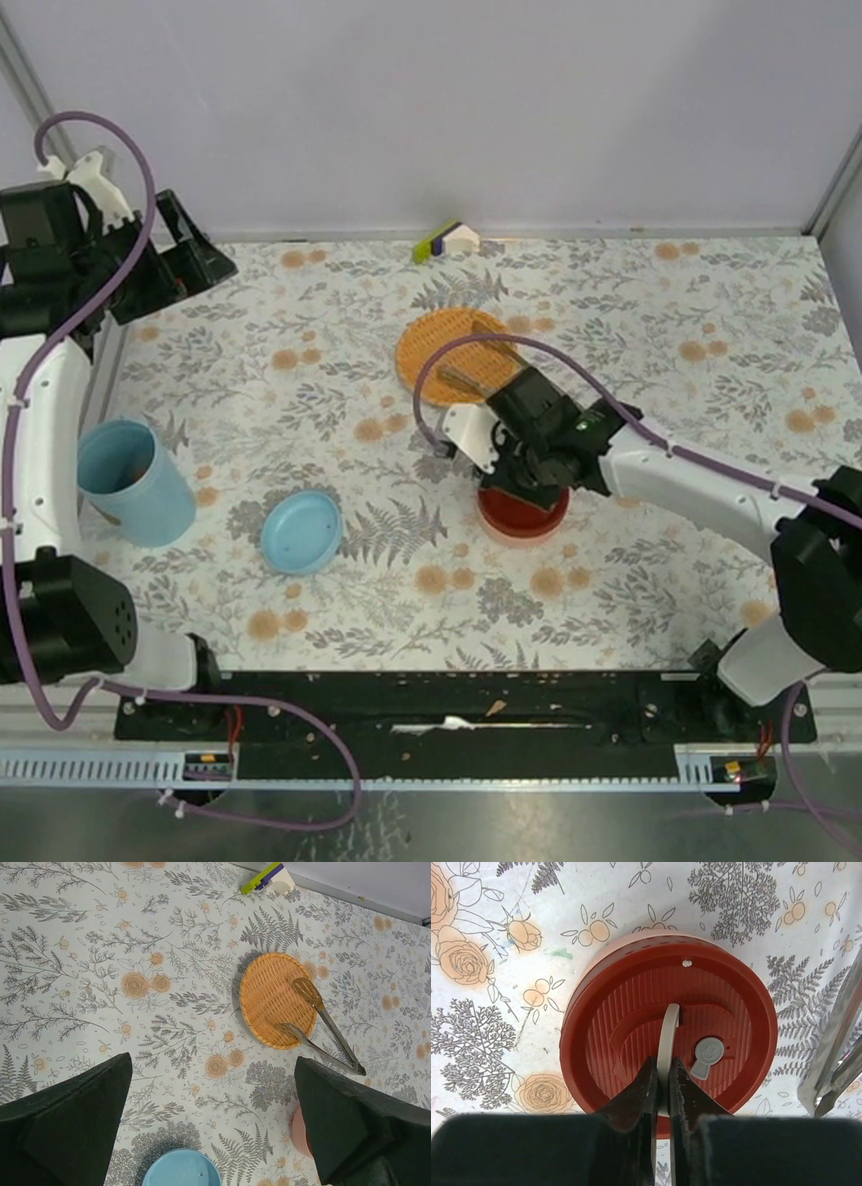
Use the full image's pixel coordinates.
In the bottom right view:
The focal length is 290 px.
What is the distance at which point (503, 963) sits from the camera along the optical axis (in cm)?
18.3

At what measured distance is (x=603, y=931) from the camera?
0.182 m

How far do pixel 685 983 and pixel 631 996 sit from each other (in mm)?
27

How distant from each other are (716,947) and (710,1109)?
0.269 ft

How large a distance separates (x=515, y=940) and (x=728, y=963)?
0.126 meters

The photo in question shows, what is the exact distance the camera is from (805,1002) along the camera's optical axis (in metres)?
0.220

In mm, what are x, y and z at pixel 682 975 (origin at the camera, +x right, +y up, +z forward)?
(17, 23, 138)

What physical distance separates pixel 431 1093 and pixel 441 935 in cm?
11.2

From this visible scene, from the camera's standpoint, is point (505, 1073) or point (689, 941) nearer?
point (689, 941)

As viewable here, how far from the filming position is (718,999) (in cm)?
14.8

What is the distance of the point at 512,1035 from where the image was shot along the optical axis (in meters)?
0.202

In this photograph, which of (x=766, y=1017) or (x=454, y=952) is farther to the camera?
(x=454, y=952)

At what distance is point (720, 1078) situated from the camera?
164 millimetres

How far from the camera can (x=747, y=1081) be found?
16.1cm

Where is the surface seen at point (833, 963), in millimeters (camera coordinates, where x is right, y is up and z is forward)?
(141, 46, 209)

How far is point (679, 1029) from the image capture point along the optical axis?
149 millimetres

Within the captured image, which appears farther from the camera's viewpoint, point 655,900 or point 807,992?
point 807,992
